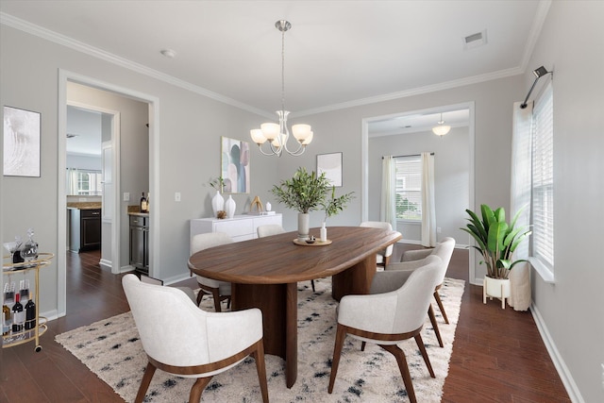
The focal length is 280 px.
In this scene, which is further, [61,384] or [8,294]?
[8,294]

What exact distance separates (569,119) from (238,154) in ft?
13.3

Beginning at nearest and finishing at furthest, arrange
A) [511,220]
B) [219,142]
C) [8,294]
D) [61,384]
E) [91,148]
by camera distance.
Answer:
[61,384]
[8,294]
[511,220]
[219,142]
[91,148]

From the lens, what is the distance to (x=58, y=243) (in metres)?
2.75

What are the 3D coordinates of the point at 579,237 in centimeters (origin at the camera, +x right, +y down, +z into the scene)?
(159, 21, 162)

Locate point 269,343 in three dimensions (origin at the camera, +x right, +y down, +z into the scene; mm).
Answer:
(-223, 969, 1932)

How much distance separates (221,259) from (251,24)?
2.12 m

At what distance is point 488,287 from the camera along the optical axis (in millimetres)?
2992

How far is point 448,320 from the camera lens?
103 inches

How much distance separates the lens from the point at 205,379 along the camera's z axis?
128cm

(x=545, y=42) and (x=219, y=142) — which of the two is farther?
(x=219, y=142)

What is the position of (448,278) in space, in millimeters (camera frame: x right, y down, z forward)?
(2038, 1075, 3918)

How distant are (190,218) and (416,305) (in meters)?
3.35

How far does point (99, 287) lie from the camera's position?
356 centimetres

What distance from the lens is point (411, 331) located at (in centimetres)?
154

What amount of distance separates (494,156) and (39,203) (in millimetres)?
5052

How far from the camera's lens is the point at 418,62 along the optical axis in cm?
333

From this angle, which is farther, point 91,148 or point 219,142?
point 91,148

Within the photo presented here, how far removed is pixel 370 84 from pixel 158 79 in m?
2.83

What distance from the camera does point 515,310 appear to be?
2848 millimetres

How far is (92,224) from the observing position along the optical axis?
19.3 feet

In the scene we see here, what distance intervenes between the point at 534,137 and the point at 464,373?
2.48 m

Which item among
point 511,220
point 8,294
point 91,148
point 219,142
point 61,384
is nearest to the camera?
point 61,384
